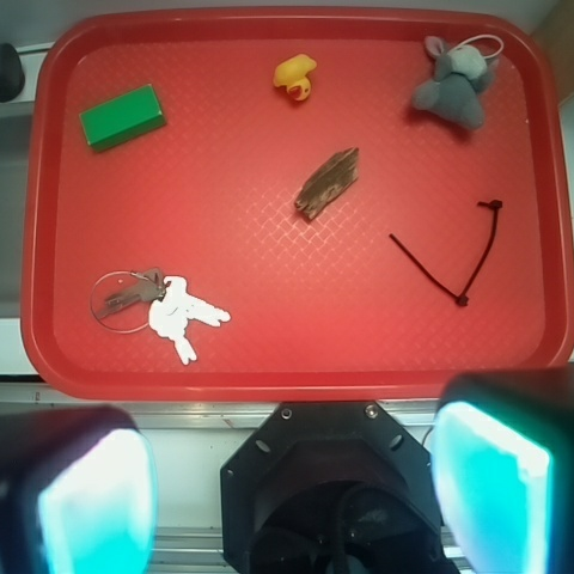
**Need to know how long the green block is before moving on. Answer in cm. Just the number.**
6.1

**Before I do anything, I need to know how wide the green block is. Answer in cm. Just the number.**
3.5

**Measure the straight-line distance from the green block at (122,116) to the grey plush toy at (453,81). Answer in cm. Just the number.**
24.4

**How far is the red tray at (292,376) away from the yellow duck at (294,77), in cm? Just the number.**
22.2

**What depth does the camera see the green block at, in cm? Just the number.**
29.0

